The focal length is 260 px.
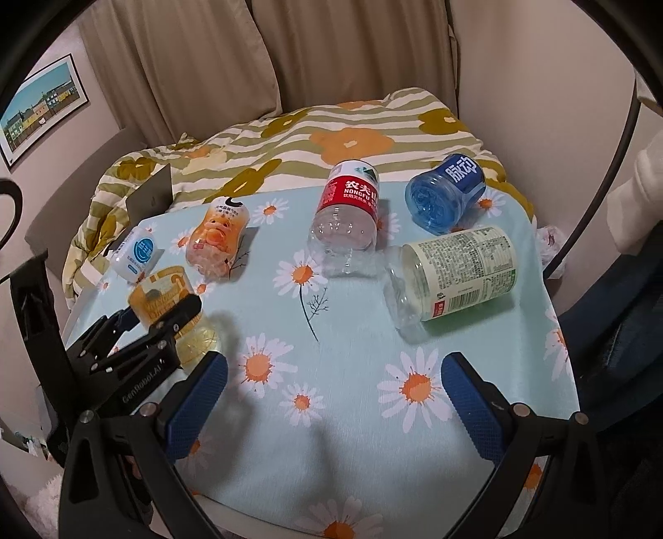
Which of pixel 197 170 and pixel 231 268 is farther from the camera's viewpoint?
pixel 197 170

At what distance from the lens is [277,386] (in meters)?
0.20

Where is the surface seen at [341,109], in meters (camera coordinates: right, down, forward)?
(0.045, -0.834, 1.022)

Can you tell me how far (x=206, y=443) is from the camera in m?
0.17

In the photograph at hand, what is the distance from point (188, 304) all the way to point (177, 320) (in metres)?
0.02

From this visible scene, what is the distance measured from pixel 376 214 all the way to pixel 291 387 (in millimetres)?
178

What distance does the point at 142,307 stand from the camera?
0.16m

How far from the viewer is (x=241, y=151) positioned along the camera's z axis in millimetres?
988

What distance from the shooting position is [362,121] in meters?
0.90

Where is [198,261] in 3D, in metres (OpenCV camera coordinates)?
(-0.149, -0.023, 0.257)

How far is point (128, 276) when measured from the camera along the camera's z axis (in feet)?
0.99

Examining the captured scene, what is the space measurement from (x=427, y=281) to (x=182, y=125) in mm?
1948

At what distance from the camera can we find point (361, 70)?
41.28 inches

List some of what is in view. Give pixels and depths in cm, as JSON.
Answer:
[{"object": "striped floral blanket", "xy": [332, 137], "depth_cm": 82.0}]

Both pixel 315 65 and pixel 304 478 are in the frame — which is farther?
pixel 315 65

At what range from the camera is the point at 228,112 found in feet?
3.99

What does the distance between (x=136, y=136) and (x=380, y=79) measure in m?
1.71

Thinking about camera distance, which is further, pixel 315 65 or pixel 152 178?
pixel 315 65
